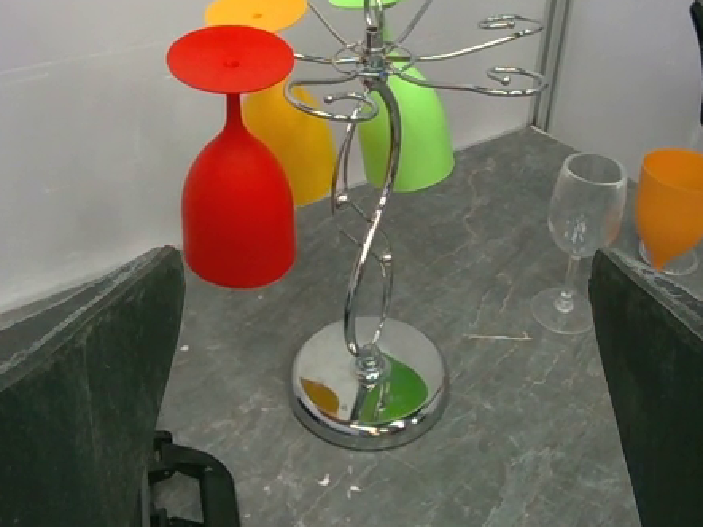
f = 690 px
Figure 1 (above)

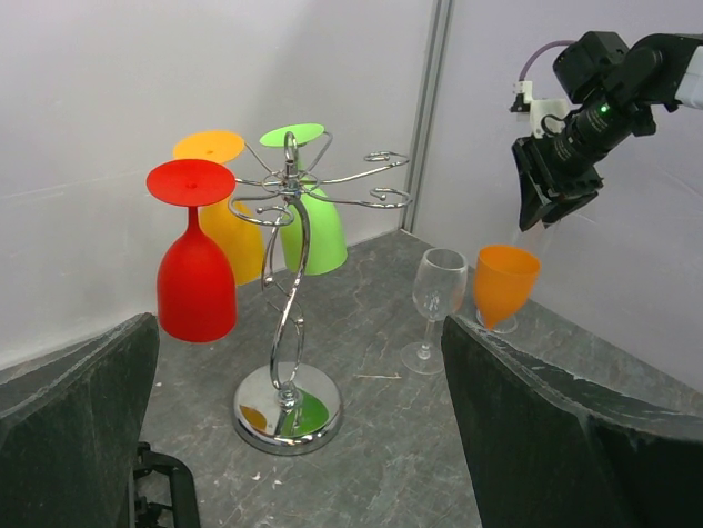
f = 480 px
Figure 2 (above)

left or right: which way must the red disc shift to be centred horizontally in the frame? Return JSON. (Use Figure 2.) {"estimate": "right"}
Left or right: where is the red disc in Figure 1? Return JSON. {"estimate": "left"}
